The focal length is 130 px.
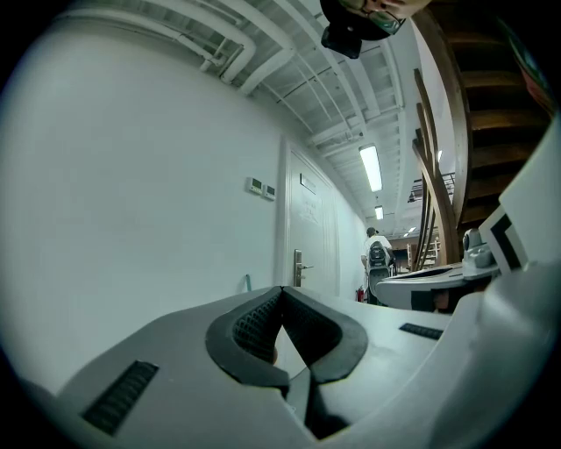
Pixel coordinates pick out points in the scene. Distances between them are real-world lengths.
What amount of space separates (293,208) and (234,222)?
555mm

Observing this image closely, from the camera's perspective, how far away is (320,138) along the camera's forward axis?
1419 millimetres

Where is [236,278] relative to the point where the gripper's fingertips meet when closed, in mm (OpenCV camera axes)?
(-215, 214, 487)

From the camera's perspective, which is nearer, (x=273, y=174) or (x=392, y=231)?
(x=273, y=174)

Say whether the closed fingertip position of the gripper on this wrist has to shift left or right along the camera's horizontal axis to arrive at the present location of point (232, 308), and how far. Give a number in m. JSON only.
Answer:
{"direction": "left", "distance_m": 0.036}

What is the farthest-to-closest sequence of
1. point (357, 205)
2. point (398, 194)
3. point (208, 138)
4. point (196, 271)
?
point (357, 205) > point (398, 194) > point (208, 138) > point (196, 271)

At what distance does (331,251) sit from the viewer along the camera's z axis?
1.56m

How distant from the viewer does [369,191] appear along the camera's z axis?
2623 mm

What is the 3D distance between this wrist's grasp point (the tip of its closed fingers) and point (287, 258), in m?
0.80

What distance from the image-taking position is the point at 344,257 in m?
1.86

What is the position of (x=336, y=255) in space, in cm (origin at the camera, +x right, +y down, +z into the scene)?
(77.2, 43.7, 167.9)

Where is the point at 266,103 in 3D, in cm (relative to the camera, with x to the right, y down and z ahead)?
(-12.7, -117.2, 103.2)

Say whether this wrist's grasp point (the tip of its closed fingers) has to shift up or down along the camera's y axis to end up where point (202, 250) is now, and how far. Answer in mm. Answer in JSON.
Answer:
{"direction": "down", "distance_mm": 61}

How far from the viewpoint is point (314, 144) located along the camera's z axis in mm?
1519

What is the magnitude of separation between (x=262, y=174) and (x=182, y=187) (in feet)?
1.67

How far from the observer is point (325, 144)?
1.73 m

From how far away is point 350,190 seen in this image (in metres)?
2.72

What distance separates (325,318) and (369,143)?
2.03m

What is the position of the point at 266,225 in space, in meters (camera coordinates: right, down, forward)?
(-0.080, 0.015, 0.804)

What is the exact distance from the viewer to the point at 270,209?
857 millimetres

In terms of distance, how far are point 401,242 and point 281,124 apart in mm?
4758

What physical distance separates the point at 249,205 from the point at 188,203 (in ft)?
1.06

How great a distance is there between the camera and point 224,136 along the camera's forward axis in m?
0.66

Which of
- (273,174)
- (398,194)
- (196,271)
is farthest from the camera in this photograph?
(398,194)

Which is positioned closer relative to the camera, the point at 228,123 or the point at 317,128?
the point at 228,123

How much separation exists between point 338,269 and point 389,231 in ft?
11.07
